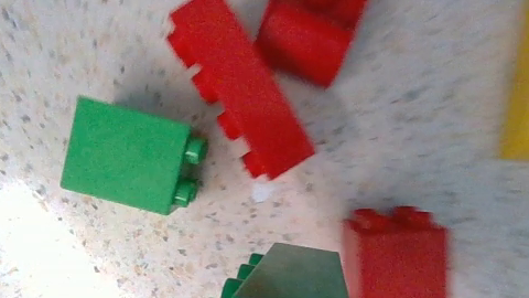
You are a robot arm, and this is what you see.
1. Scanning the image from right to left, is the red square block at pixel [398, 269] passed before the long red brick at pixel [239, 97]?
Yes
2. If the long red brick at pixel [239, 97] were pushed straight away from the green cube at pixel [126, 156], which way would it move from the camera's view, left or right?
Right
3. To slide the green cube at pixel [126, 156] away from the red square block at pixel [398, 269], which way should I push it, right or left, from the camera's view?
Left
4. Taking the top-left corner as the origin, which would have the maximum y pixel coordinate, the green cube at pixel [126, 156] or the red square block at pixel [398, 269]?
The red square block
